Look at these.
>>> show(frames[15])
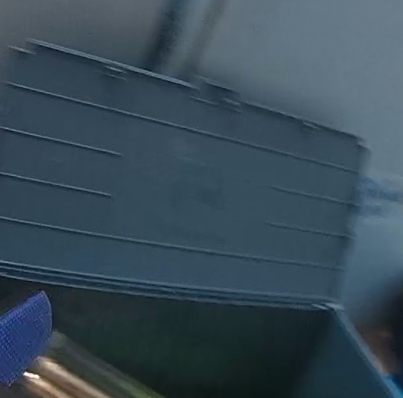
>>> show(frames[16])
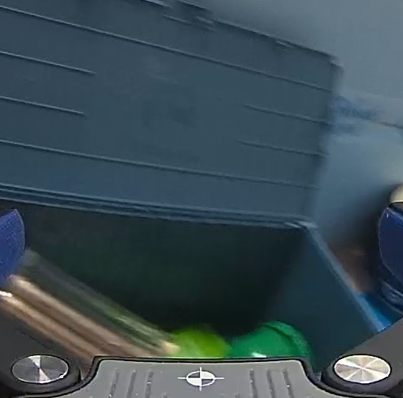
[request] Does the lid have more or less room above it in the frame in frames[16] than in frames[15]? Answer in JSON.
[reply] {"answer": "less"}
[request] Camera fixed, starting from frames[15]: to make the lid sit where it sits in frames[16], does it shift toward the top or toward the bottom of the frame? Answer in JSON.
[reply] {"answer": "toward the top"}
